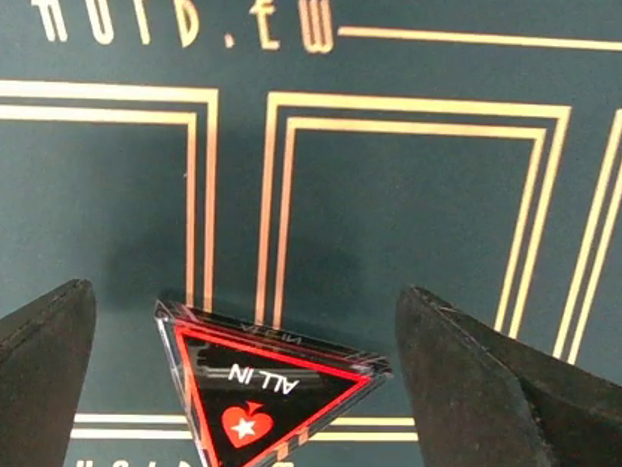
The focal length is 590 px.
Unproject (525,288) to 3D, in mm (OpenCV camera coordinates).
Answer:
(62, 16, 177)

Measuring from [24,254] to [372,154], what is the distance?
0.10m

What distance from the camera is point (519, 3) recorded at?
5.78 inches

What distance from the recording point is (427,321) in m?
0.13

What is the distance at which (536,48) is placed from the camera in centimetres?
15.1

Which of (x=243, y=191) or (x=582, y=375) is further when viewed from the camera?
(x=243, y=191)

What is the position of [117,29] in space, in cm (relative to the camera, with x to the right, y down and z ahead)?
(-4.6, -4.9, 13.6)

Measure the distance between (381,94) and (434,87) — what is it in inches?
0.54

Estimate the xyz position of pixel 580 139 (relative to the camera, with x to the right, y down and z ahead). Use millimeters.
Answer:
(71, -25, 162)

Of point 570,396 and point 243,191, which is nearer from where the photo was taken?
point 570,396

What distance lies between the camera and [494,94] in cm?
15.4

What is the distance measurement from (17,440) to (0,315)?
0.07m

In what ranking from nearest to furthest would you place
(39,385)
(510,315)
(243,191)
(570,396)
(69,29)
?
(570,396)
(39,385)
(69,29)
(243,191)
(510,315)

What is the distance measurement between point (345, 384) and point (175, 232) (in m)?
0.07

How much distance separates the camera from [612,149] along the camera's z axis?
6.47 inches

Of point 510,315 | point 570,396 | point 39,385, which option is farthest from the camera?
point 510,315

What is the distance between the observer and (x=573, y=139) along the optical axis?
16.2cm

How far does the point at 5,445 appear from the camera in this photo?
0.303ft

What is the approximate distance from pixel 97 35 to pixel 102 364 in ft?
0.31

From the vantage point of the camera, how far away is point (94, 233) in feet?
0.51

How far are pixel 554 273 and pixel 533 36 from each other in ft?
0.22

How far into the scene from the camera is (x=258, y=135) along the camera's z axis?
0.493 feet

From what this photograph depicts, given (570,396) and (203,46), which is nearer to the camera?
(570,396)
